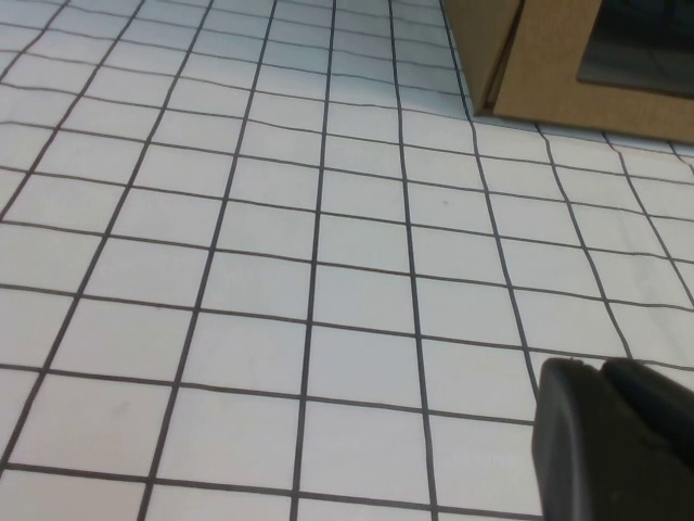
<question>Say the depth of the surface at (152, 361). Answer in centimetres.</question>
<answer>Roughly 24.5 cm from the viewpoint.</answer>
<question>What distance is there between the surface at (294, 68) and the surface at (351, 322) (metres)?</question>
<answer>That's roughly 0.221 m.</answer>
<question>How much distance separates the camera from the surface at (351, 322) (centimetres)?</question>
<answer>Close to 27.6 cm.</answer>
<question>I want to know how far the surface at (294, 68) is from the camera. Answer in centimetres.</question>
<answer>It's 43.1 cm away.</answer>
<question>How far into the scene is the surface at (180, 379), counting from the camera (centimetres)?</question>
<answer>Around 24.2 cm.</answer>
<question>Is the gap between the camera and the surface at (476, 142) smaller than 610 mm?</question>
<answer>yes</answer>
